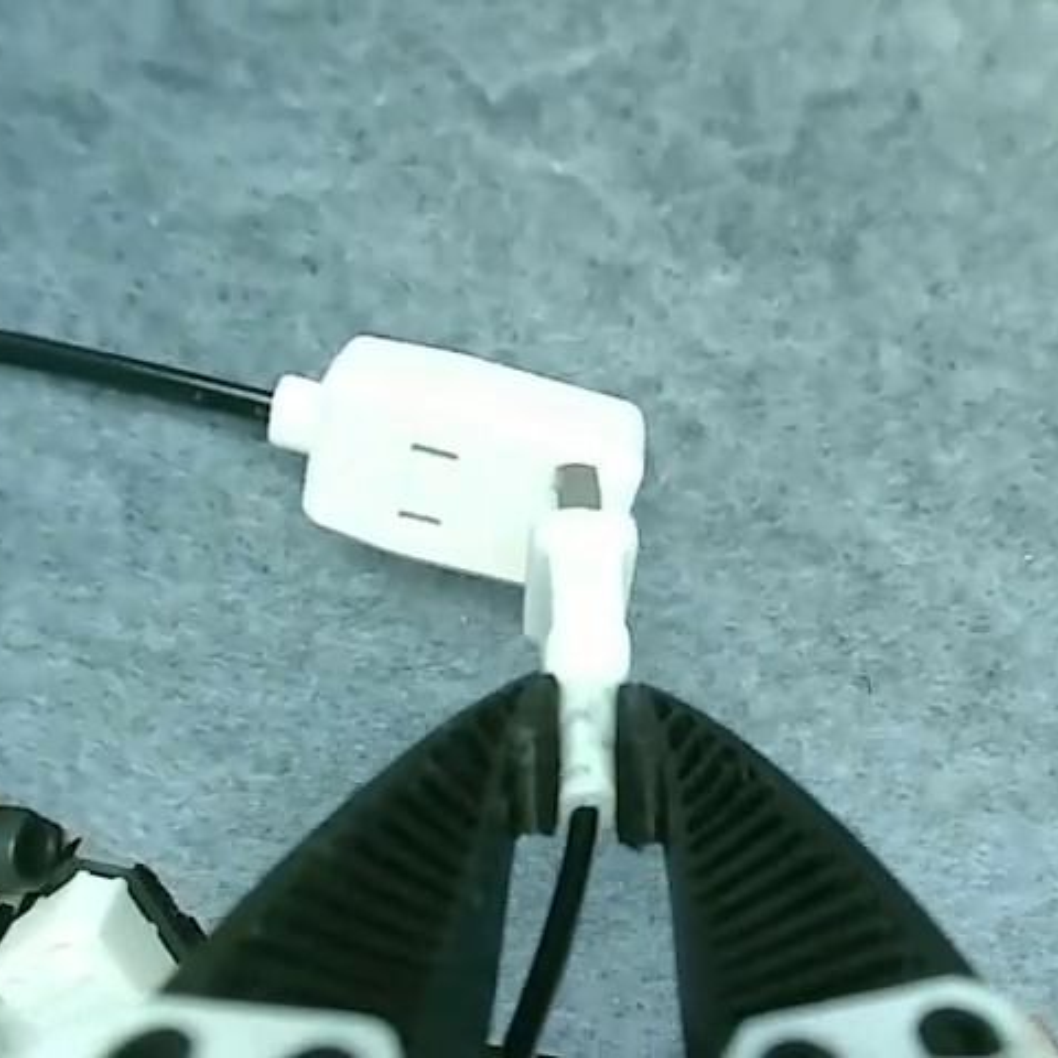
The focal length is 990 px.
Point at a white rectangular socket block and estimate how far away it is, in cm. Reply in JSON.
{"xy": [433, 446], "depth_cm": 14.5}
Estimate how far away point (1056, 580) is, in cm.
18.3
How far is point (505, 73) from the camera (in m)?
0.135
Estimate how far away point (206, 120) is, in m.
0.136
